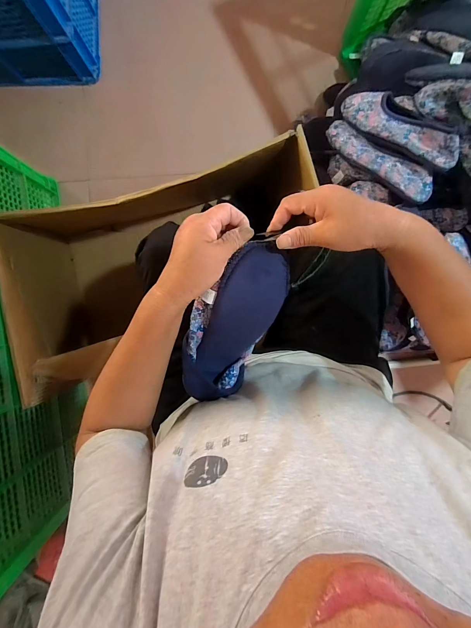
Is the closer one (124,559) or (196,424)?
(124,559)

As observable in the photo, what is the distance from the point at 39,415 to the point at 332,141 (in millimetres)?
973

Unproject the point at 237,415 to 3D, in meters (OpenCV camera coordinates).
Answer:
(0.002, 0.118, 0.340)

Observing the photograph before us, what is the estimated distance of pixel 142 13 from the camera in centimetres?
92.7

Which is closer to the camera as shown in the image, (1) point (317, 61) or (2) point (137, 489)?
(2) point (137, 489)

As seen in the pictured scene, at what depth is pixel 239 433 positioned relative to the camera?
1.007 ft

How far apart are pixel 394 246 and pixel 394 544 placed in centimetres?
24.9

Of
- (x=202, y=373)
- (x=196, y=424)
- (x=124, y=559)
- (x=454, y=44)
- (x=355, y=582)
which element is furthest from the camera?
(x=454, y=44)

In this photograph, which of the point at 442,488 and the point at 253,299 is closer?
the point at 442,488

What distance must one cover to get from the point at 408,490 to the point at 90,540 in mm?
259

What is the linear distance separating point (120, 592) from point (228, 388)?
26.5 centimetres

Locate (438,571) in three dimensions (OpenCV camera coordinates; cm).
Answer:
(12.1, 15.4, 17.4)

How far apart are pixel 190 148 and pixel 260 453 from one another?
1.02 metres

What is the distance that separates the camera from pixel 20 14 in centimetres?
75.0

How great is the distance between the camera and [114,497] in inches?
10.64

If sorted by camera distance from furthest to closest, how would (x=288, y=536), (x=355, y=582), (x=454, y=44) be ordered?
1. (x=454, y=44)
2. (x=288, y=536)
3. (x=355, y=582)

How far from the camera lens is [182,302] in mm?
322

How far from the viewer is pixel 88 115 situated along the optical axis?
3.172ft

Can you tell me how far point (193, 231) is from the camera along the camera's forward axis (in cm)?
31.0

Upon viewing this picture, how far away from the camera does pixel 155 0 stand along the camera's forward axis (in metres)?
0.93

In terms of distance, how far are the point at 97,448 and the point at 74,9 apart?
1.14m

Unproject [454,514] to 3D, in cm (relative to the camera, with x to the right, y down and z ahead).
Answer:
(15.5, 14.2, 20.6)

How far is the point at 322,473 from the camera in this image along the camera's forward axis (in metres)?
0.24
